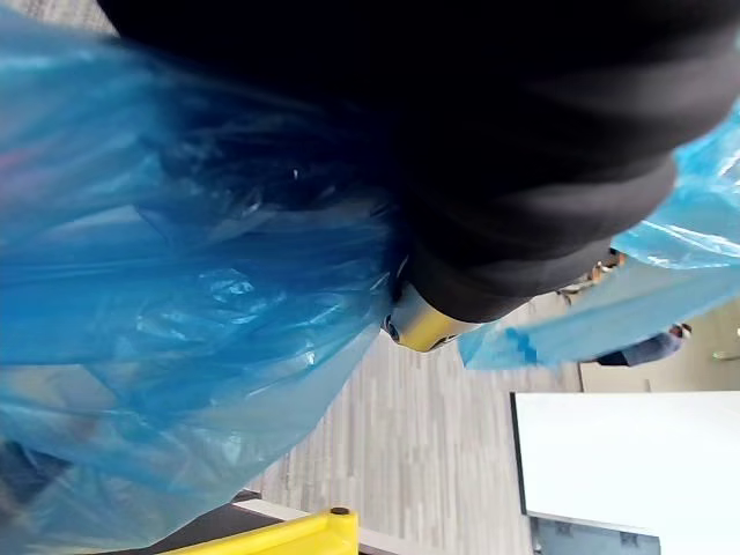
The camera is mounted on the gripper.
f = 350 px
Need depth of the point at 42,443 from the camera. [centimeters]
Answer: 9.7cm or so.
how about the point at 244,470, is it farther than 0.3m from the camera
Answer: no
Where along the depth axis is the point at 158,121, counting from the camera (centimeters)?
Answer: The camera is 8.7cm from the point at 158,121.
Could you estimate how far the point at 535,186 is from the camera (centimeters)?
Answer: It's roughly 6.9cm from the lens.
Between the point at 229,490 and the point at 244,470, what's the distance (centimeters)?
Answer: About 0.9cm.
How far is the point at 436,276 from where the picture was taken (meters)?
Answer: The depth is 0.096m.
